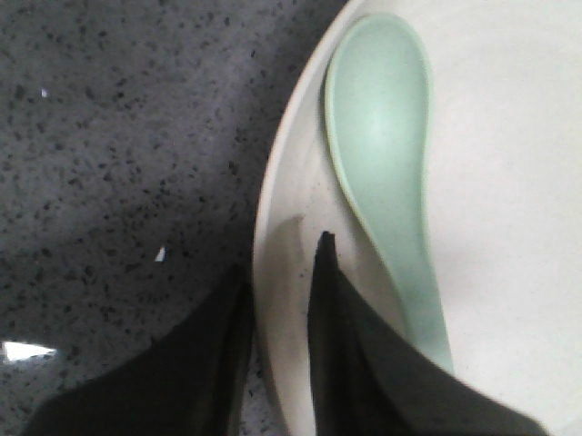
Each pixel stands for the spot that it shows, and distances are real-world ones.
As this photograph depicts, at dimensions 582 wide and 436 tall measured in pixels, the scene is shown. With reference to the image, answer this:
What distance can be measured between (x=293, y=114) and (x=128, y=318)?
7.7 centimetres

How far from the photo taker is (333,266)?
0.388 feet

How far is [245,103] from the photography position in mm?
143

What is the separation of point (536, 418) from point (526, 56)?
144mm

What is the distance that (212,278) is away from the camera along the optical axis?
140mm

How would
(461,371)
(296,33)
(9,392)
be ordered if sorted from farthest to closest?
(461,371) > (296,33) > (9,392)

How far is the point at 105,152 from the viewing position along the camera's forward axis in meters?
0.130

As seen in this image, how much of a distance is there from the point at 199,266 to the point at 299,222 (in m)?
0.034

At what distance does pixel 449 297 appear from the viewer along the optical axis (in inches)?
6.59

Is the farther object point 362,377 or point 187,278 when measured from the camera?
point 187,278

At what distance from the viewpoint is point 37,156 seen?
4.92 inches

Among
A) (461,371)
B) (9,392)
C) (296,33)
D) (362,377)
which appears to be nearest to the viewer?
(362,377)

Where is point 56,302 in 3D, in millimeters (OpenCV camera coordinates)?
(-66, 29, 127)

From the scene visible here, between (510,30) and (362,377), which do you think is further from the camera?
(510,30)

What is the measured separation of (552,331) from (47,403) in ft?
0.611

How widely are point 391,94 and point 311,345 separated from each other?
0.079 m

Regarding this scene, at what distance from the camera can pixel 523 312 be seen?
17.7cm

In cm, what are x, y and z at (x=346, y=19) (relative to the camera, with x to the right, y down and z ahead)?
(1.5, -5.0, 12.5)

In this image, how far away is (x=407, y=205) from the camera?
0.469 feet

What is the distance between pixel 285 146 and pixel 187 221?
0.041 metres

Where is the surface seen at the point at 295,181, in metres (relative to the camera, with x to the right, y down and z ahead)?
(0.001, -0.005, 0.140)

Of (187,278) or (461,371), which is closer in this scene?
(187,278)

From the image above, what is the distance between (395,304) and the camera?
15.7cm
